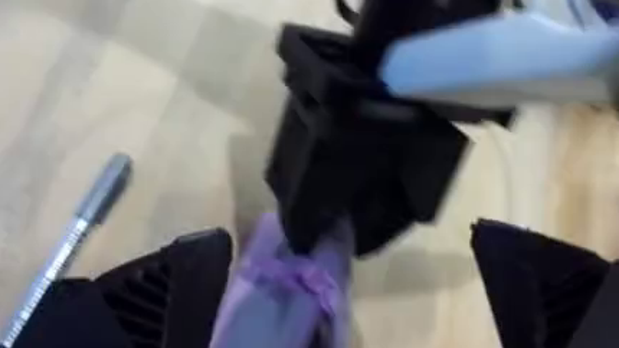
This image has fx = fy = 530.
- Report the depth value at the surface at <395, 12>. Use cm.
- Looks like 22.2 centimeters.
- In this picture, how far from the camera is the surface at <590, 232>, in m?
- Around 0.448 meters.
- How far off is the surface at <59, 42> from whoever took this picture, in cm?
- It's 33.9 centimeters away.
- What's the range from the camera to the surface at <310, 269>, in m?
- Its depth is about 0.253 meters.
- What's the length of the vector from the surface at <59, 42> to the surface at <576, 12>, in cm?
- About 41.8 centimeters, straight-line.
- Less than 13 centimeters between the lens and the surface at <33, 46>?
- No.
